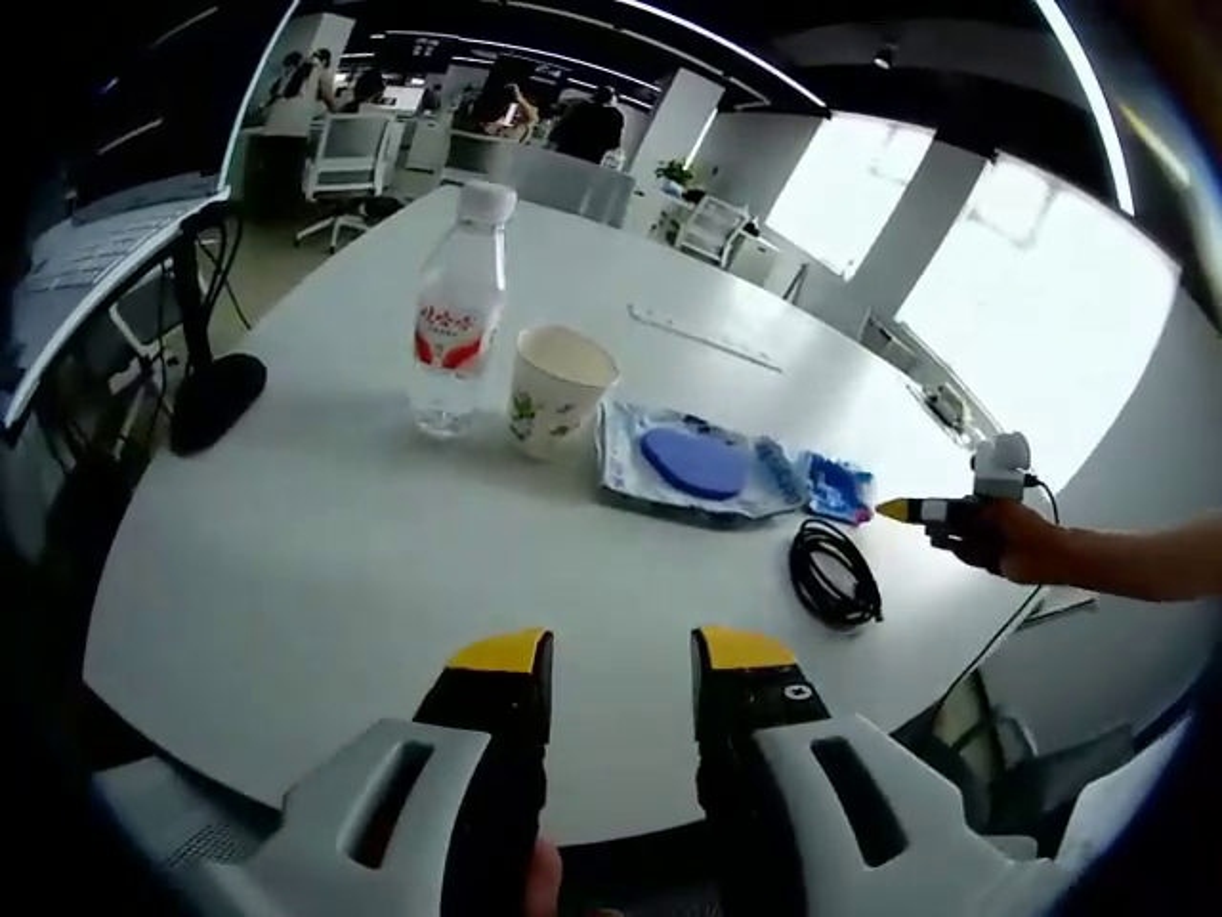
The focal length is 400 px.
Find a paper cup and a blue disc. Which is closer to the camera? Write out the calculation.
Paper cup: at (554, 392), depth ≈ 24.9 cm
Blue disc: at (690, 467), depth ≈ 34.1 cm
Comparison: 24.9 < 34.1
Closer: paper cup
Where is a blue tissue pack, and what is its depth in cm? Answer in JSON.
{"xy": [839, 490], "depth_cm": 42.7}
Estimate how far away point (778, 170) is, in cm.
358.7
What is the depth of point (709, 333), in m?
0.63
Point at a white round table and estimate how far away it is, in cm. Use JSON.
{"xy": [285, 556], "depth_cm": 16.2}
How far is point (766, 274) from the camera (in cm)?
324.6
